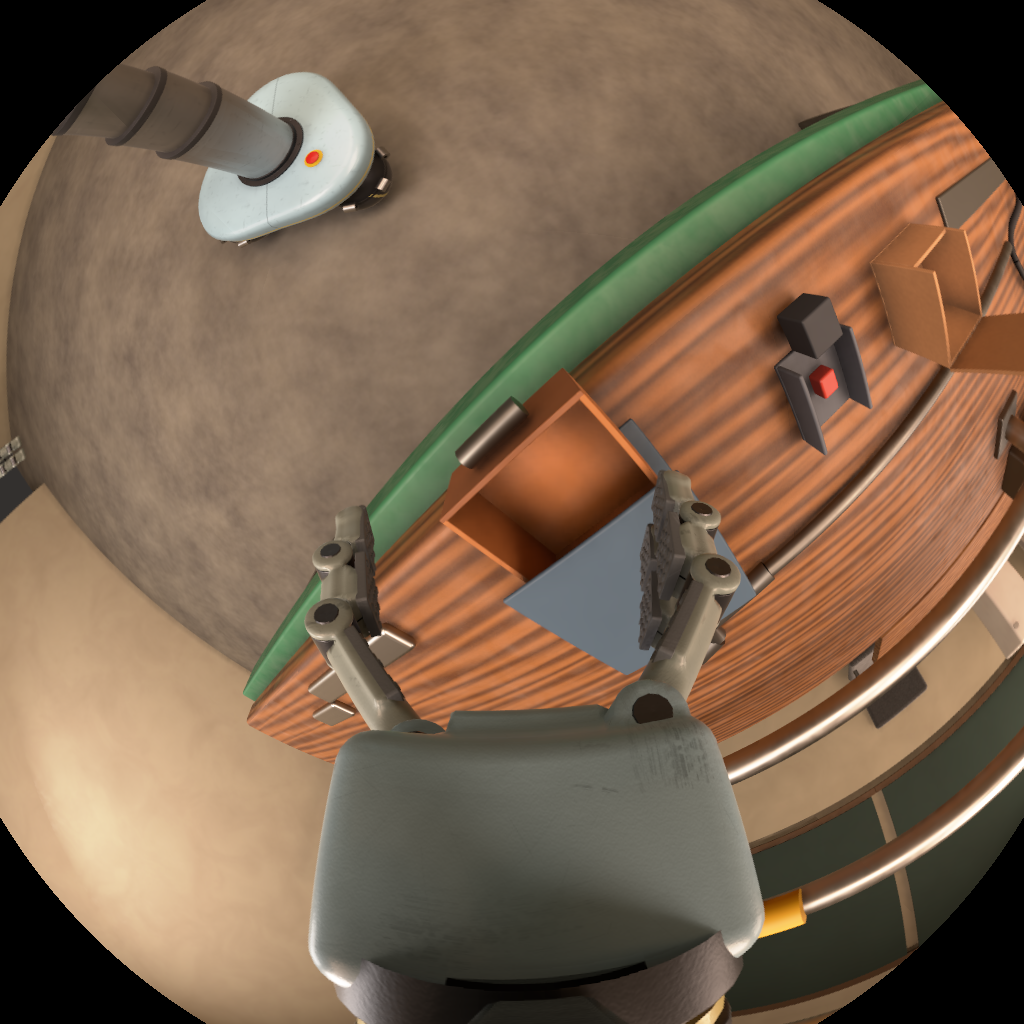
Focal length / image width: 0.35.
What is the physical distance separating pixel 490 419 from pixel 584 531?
0.14 m

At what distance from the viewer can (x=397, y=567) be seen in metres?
0.34

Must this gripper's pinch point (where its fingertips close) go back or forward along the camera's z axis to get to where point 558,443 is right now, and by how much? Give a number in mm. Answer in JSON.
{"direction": "forward", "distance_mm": 111}

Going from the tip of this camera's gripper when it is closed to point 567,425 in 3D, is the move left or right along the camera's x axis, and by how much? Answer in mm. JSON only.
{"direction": "right", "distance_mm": 40}

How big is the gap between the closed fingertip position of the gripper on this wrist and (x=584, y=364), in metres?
0.20

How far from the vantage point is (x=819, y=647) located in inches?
19.66

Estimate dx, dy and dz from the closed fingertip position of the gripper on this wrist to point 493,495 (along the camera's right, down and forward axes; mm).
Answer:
(-14, -16, 134)

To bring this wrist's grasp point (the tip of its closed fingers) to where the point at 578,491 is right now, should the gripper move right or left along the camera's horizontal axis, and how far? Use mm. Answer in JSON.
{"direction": "right", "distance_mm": 53}

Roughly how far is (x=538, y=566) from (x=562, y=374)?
14.2 centimetres

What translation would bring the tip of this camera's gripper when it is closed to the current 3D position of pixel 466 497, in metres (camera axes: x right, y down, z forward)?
(-0.026, -0.012, 0.065)

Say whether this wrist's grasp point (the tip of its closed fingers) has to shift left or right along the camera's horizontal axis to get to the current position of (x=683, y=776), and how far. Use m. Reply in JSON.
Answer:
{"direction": "right", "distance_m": 0.027}

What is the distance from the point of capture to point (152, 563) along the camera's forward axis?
56.30 inches

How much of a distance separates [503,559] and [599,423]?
118 mm

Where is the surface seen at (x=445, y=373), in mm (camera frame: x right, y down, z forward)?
(-195, -407, 990)

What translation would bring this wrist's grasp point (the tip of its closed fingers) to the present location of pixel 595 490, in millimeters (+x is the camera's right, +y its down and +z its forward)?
(67, -20, 133)

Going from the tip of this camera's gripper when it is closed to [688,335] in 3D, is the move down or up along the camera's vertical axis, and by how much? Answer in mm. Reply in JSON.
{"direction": "up", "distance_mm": 133}

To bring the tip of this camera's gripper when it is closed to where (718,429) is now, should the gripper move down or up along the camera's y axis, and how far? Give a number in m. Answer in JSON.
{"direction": "up", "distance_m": 0.072}

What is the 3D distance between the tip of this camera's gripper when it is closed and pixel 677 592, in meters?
0.07

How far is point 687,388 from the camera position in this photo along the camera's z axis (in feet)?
0.80

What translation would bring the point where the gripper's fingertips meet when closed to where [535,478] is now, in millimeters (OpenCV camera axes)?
(18, -29, 127)
